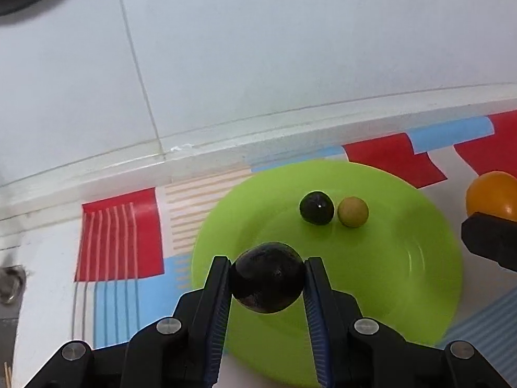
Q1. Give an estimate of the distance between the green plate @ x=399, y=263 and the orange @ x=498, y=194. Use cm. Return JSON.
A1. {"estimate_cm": 14.7}

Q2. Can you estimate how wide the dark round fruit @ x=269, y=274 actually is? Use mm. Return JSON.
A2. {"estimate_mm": 27}

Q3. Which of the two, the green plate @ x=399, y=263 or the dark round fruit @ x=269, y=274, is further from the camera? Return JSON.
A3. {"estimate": "green plate"}

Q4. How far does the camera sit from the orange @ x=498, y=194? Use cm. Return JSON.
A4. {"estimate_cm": 10.9}

